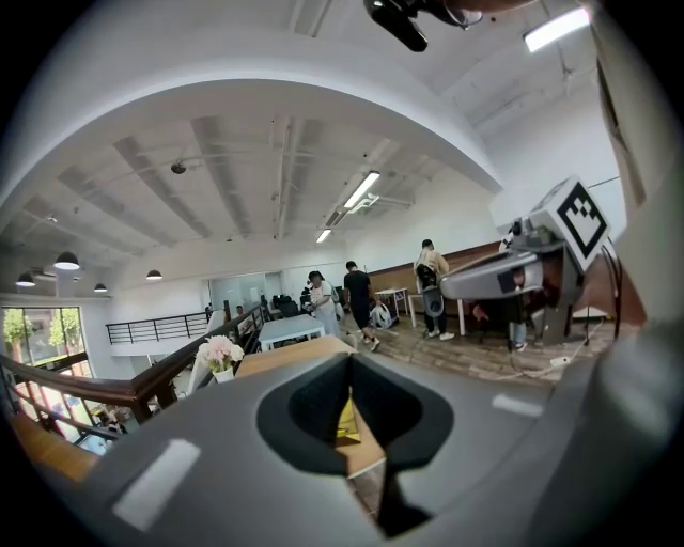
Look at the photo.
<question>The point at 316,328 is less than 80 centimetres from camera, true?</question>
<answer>no</answer>
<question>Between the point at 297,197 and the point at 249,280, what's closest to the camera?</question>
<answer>the point at 297,197</answer>
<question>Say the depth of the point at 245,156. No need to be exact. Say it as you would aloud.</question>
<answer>two hundred ten centimetres</answer>
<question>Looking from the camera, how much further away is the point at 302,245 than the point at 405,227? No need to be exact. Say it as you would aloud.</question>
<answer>two hundred eighteen centimetres</answer>
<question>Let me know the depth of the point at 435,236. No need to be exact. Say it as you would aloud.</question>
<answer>three hundred fourteen centimetres</answer>
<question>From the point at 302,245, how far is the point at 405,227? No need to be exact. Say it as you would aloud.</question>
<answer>three hundred eighty-one centimetres</answer>
